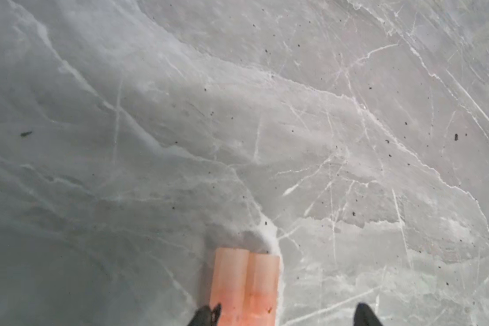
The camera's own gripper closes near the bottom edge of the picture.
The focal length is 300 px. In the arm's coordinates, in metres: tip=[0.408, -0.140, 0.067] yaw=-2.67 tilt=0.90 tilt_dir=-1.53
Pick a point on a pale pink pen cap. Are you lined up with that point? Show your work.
Pale pink pen cap: pixel (264, 268)
Where the gripper would land if it went straight down: (238, 308)
Error right in the image ≈ 0.011 m
Error up in the image ≈ 0.016 m
Image right, in the arm's axes = (cos(yaw), sin(yaw)) = (cos(-2.67), sin(-2.67)) = (-0.891, -0.454)
Image up, in the arm's axes = (-sin(yaw), cos(yaw)) = (0.454, -0.891)
Move = error right · image right + error up · image up = 0.011 · (-0.891, -0.454) + 0.016 · (0.454, -0.891) = (-0.003, -0.019) m
Target = tip + move = (0.408, -0.140) + (-0.003, -0.019) = (0.405, -0.159) m
Length of the move = √((-0.003)² + (-0.019)²) = 0.019 m
Lined up (within 0.02 m)? 0.019 < 0.02, so yes
